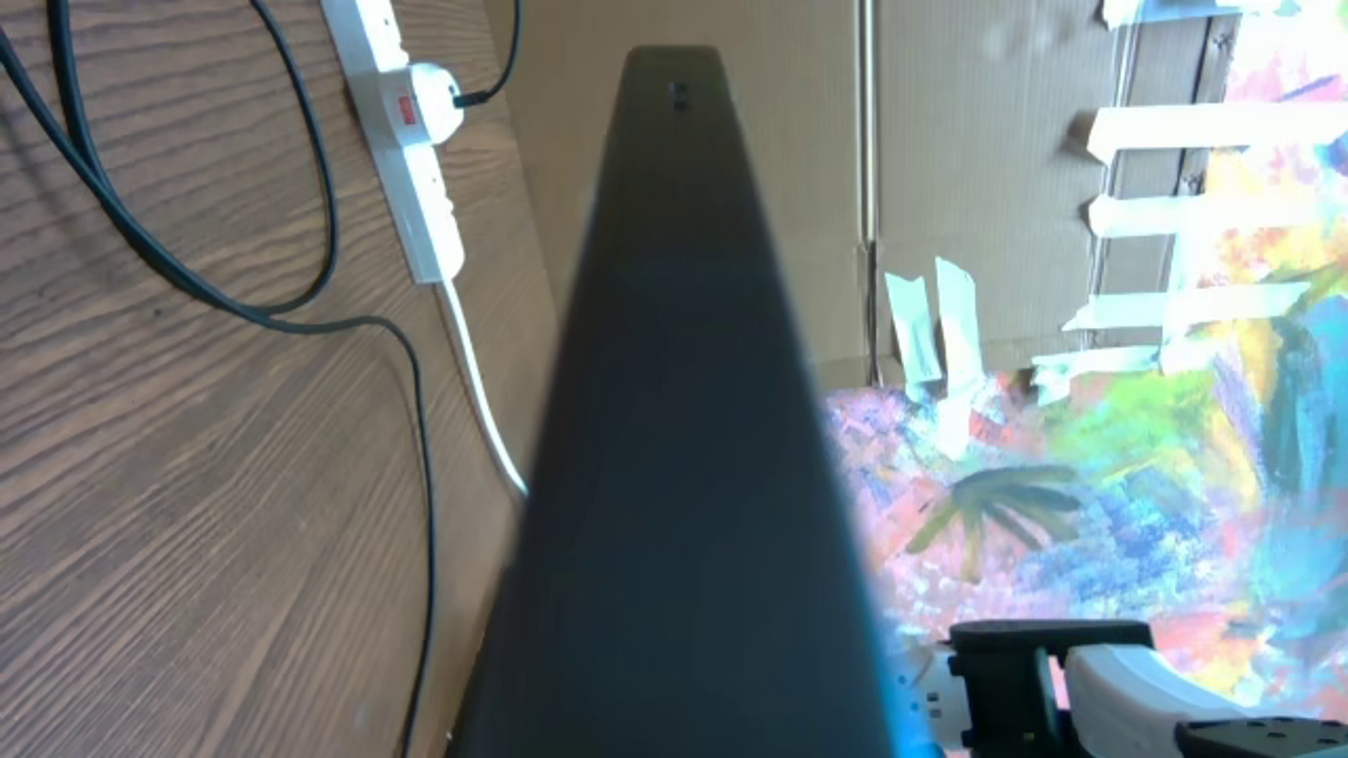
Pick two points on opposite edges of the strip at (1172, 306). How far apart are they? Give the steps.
Actual size ≈ 32.3 cm
Opposite edges: (1074, 314), (1299, 298)
Size in the image = √((1299 - 1074)² + (314 - 298)²) = 226 px
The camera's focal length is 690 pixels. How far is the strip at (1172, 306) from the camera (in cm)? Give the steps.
Depth = focal length · actual size / size in the image = 690 · 32.3 / 226 = 98.6 cm
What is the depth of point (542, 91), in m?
0.86
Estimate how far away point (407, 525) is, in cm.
46.6
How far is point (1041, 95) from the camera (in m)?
0.85
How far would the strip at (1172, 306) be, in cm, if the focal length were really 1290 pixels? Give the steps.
Depth = focal length · actual size / size in the image = 1290 · 32.3 / 226 = 184.4 cm
